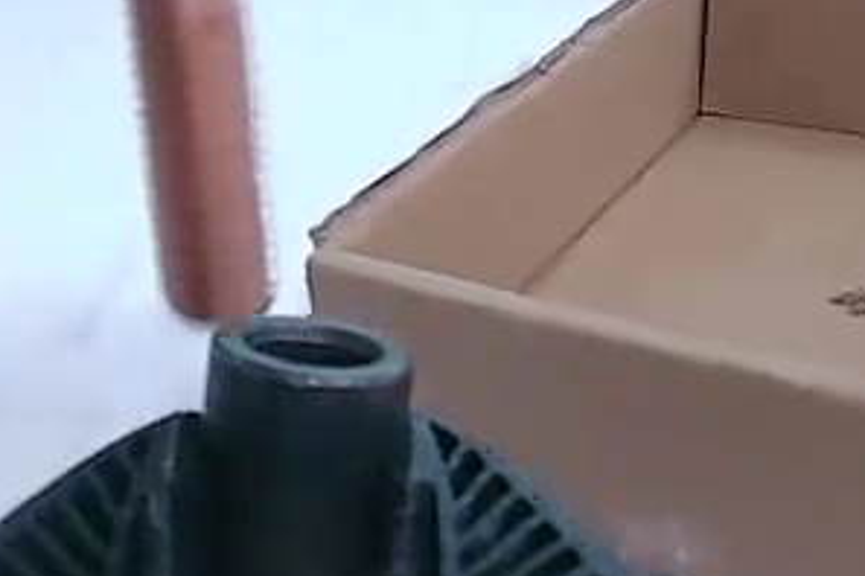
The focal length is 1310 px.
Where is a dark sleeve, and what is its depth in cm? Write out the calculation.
Position in the image: (301, 560)
Endpoints: (173, 517), (399, 539)
Size in the image = √((399 − 173)² + (539 − 517)²) = 227 px
Physical size ≈ 2.1 cm
Depth = focal length × physical size ÷ size in the image = 1310 × 2.1 ÷ 227 = 12.1 cm
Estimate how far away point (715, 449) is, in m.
0.171
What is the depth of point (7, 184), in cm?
34.6
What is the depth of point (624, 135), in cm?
28.4
